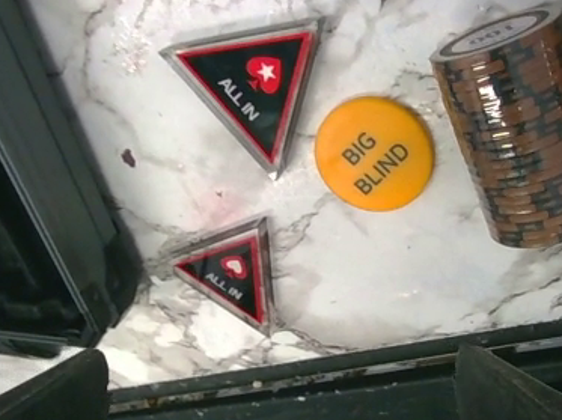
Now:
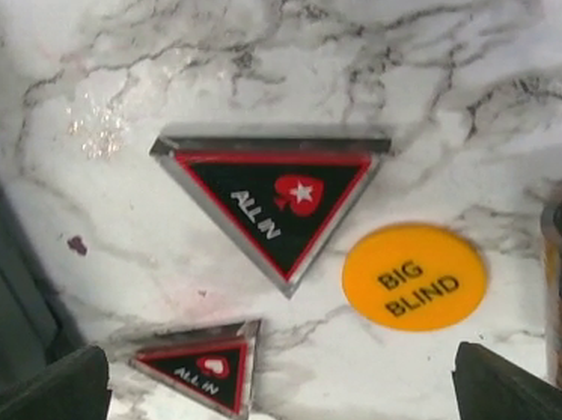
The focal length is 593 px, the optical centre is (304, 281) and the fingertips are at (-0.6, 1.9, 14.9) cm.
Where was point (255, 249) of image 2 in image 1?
[243, 133]
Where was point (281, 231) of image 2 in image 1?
[258, 112]
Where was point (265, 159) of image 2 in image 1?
[236, 44]
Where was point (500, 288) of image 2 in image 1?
[447, 156]
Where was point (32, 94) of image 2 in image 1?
[89, 24]
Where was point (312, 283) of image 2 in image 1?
[297, 172]
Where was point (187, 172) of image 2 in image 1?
[186, 66]
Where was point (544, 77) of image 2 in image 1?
out of view
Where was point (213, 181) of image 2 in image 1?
[204, 72]
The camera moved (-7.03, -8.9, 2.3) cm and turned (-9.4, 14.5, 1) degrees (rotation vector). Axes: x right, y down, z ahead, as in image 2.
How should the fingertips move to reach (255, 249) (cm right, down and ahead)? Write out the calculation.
Same point in image 1: (243, 133)
Lens distortion: small
Corrected for the turn = (243, 133) rotated by (9.4, -14.5, -1) degrees = (71, 13)
Shift in y = 13 - 249 = -236 px
Pixels from centre = 13 - 281 = -268 px
Depth = (focal length · move down - pixels from centre · move ahead) / shift = (593 · (-8.9) - (-268) · 2.3) / (-236) = (-5277.7 - (-616.4)) / (-236) = -4661.3 / (-236) = 19.8 cm
Right of the camera = (x - centre x) · depth / focal length = (255 - 304) · 19.8 / 593 = -1.6 cm
Down from the camera = (y - centre y) · depth / focal length = (249 - 281) · 19.8 / 593 = -1.1 cm
Offset = (right, down, depth) - fingertips = (-1.6, -1.1, 19.8) - (-0.6, 1.9, 14.9) = (-1.0, -3.0, 4.9) cm
Between the fingers? no
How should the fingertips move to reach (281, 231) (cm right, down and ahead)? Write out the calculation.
Same point in image 1: (258, 112)
Lens distortion: small
Corrected for the turn = (258, 112) rotated by (9.4, -14.5, -1) degrees = (87, -11)
Shift in y = -11 - 231 = -242 px
Pixels from centre = -11 - 281 = -292 px
Depth = (focal length · move down - pixels from centre · move ahead) / shift = (593 · (-8.9) - (-292) · 2.3) / (-242) = (-5277.7 - (-671.6)) / (-242) = -4606.1 / (-242) = 19.0 cm
Right of the camera = (x - centre x) · depth / focal length = (281 - 304) · 19.0 / 593 = -0.7 cm
Down from the camera = (y - centre y) · depth / focal length = (231 - 281) · 19.0 / 593 = -1.6 cm
Offset = (right, down, depth) - fingertips = (-0.7, -1.6, 19.0) - (-0.6, 1.9, 14.9) = (-0.1, -3.5, 4.1) cm
Between the fingers? no
